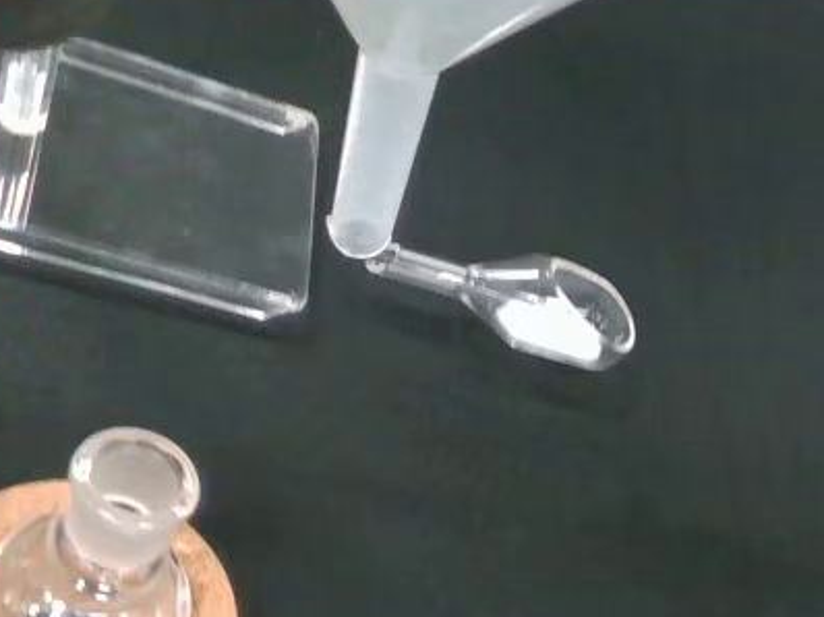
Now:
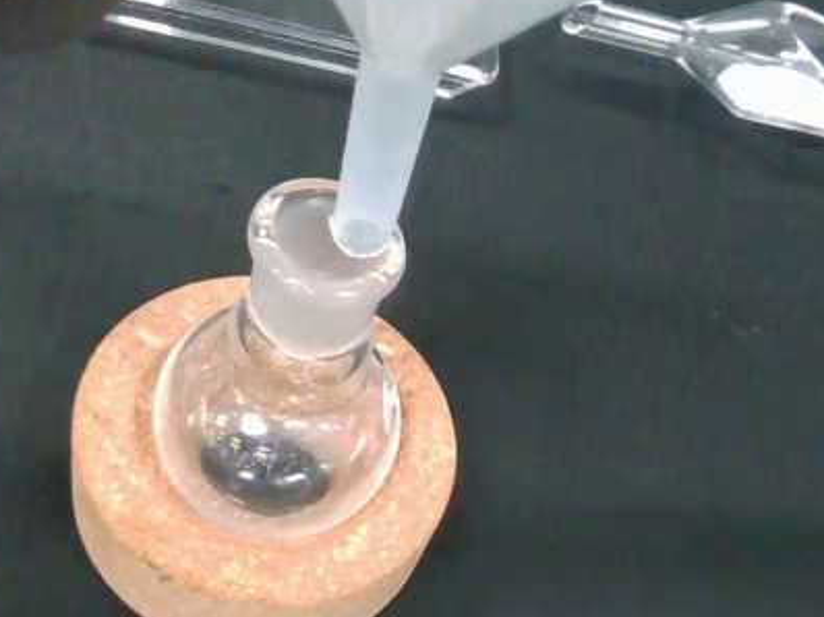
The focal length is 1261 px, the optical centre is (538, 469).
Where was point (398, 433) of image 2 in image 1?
out of view
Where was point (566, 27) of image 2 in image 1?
[369, 267]
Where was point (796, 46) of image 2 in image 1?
[559, 296]
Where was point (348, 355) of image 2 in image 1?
[146, 566]
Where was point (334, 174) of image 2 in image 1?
[155, 383]
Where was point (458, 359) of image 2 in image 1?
[252, 548]
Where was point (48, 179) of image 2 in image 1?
out of view
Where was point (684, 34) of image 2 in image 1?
[467, 277]
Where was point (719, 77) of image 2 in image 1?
[497, 312]
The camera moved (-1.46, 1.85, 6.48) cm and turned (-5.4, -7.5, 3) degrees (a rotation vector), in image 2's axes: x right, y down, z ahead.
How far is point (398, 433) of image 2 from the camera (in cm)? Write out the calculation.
Same point in image 1: out of view, so can't triangulate
Depth by eye ≈ 26.5 cm
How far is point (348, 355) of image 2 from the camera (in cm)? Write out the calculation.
Same point in image 1: (146, 566)
Lens distortion: small
Without the rotation = (146, 566) rotated by (5.4, 7.5, -3) degrees = (324, 461)
Parallax in y = 461 - 355 = 106 px
Pixels from centre = 461 - 469 = -8 px
Depth = (focal length × move down - pixels from centre × move ahead) / parallax = (1261 × 1.85 - (-8) × 6.48) / 106 = (2332.85 - (-51.84)) / 106 = 2384.69 / 106 = 22.5 cm
